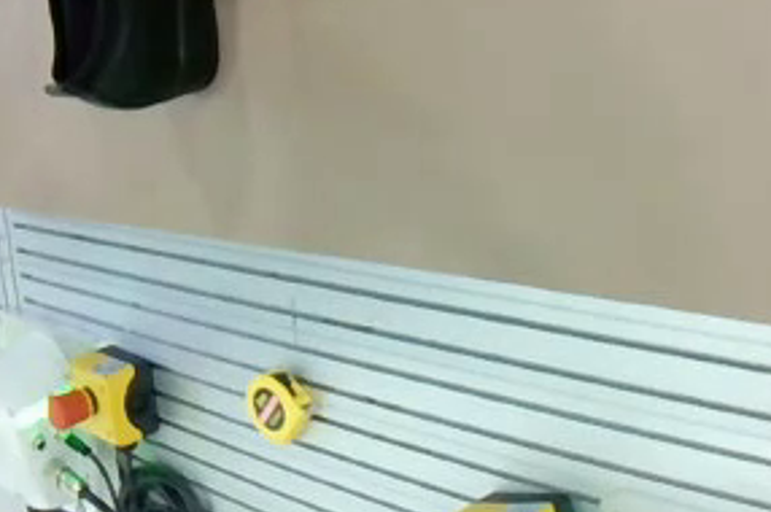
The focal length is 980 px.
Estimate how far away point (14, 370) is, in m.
1.006
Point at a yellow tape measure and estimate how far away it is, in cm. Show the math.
Location: (279, 402)
Edge pixels: (279, 373), (279, 443)
Span in the image = 443 − 373 = 70 px
True span ≈ 6.1 cm
Distance = focal length × true span / span in the image = 980 × 6.1 / 70 = 85.4 cm
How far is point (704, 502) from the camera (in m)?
0.607
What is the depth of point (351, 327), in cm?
77.1
